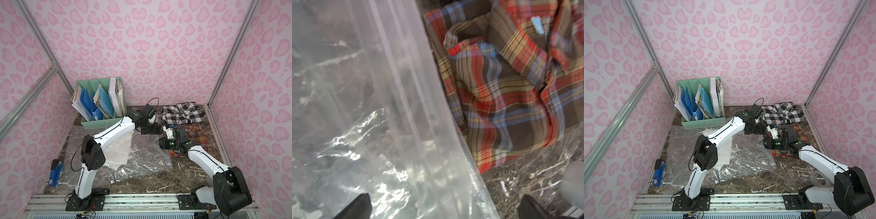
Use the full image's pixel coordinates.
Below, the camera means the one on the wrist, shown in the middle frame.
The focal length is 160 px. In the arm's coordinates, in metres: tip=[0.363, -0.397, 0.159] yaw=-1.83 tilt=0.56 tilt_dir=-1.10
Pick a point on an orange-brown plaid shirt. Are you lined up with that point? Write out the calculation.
Orange-brown plaid shirt: pixel (506, 85)
Going straight down, the gripper lands at: (401, 139)
Offset right in the image ≈ 0.147 m
Offset up in the image ≈ 0.068 m
Image right, in the arm's axes = (cos(yaw), sin(yaw)) = (cos(-1.83), sin(-1.83)) = (-0.256, -0.967)
Image up, in the arm's axes = (-sin(yaw), cos(yaw)) = (0.967, -0.256)
Move = offset right · image right + offset up · image up = 0.147 · (-0.256, -0.967) + 0.068 · (0.967, -0.256) = (0.028, -0.160) m
New position = tip + move = (0.363, -0.397) + (0.028, -0.160) = (0.391, -0.557) m
Length of the move = √(0.028² + (-0.160)²) = 0.162 m
Lined up (within 0.02 m)? 0.162 ≥ 0.02, so no
